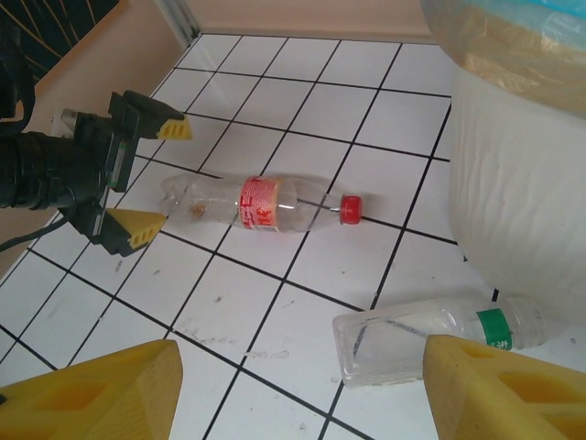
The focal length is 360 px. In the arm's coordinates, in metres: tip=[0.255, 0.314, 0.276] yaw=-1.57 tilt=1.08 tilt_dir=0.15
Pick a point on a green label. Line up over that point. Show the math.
Green label: pixel (497, 332)
Going straight down, the gripper lands at: (385, 431)
Error right in the picture ≈ 0.097 m
Error up in the picture ≈ 0.061 m
Picture right, in the arm's axes = (cos(yaw), sin(yaw)) = (cos(-1.57), sin(-1.57)) = (0.001, -1.000)
Picture up, in the arm's axes = (-sin(yaw), cos(yaw)) = (1.000, 0.001)
Move = error right * picture right + error up * picture up = 0.097 * (0.001, -1.000) + 0.061 * (1.000, 0.001) = (0.061, -0.097) m
Goal = tip + move = (0.255, 0.314) + (0.061, -0.097) = (0.316, 0.217) m
Length of the move = sqrt(0.061^2 + (-0.097)^2) = 0.115 m
Lined up before the move (within 0.02 m)? 0.115 >= 0.02, so no
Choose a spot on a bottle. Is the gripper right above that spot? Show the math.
Bottle: pixel (261, 203)
Going straight down, the gripper lands at: (385, 431)
Error right in the picture ≈ -0.094 m
Error up in the picture ≈ 0.209 m
Picture right, in the arm's axes = (cos(yaw), sin(yaw)) = (cos(-1.57), sin(-1.57)) = (0.001, -1.000)
Picture up, in the arm's axes = (-sin(yaw), cos(yaw)) = (1.000, 0.001)
Move = error right * picture right + error up * picture up = -0.094 * (0.001, -1.000) + 0.209 * (1.000, 0.001) = (0.209, 0.094) m
Goal = tip + move = (0.255, 0.314) + (0.209, 0.094) = (0.464, 0.408) m
Length of the move = sqrt(0.209^2 + 0.094^2) = 0.229 m
Lined up (within 0.02 m)? 0.229 >= 0.02, so no
